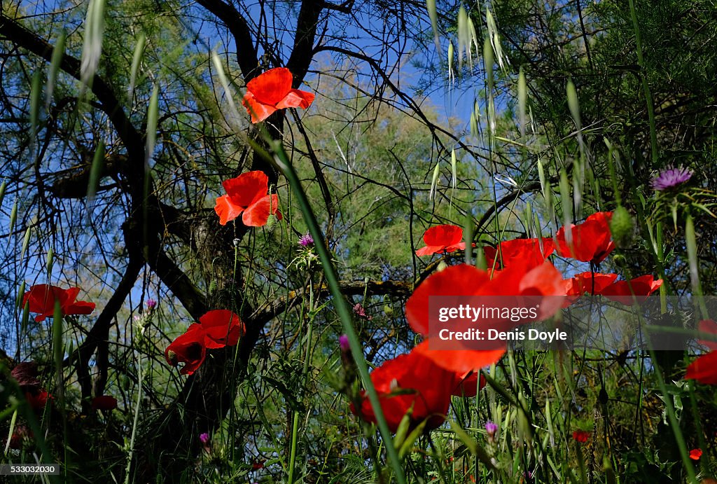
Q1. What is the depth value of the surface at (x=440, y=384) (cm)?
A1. Around 41.7 centimeters

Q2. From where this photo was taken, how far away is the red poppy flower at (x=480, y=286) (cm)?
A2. Around 41.8 centimeters

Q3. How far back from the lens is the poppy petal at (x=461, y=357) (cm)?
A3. Around 39.8 centimeters

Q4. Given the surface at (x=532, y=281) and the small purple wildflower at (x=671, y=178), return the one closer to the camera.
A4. The surface at (x=532, y=281)

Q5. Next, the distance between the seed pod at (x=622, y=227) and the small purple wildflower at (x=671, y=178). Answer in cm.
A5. Around 7.7 centimeters

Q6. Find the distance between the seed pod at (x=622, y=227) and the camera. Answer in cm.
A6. Around 44.8 centimeters

